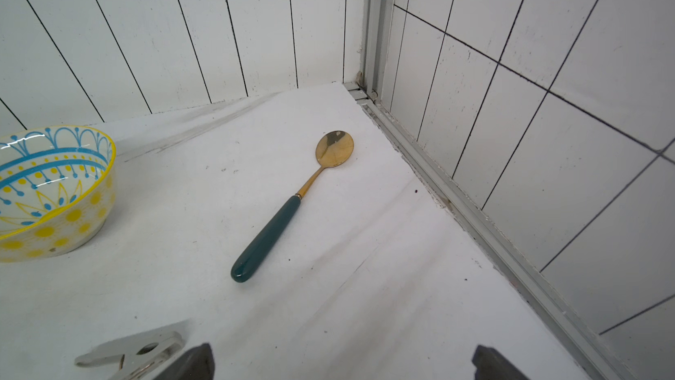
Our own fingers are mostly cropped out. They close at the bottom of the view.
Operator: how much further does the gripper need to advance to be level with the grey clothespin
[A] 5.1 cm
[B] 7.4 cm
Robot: A
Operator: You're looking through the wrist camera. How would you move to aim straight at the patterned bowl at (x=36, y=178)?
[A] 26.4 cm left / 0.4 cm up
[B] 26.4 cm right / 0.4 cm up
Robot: A
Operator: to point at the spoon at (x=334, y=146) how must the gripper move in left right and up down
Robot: 1.2 cm left / 1.0 cm up
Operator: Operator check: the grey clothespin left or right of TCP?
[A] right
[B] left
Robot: B
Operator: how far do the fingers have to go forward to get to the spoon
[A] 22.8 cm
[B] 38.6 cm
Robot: A
